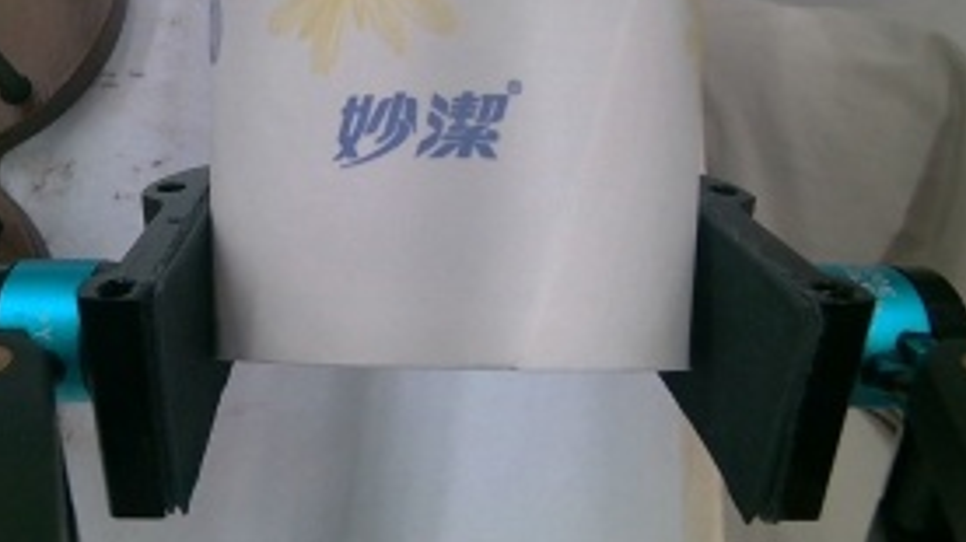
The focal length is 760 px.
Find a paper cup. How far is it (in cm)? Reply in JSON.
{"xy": [456, 43], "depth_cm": 5.8}
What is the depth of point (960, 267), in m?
0.331
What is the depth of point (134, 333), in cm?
6.4
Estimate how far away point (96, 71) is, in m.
0.212
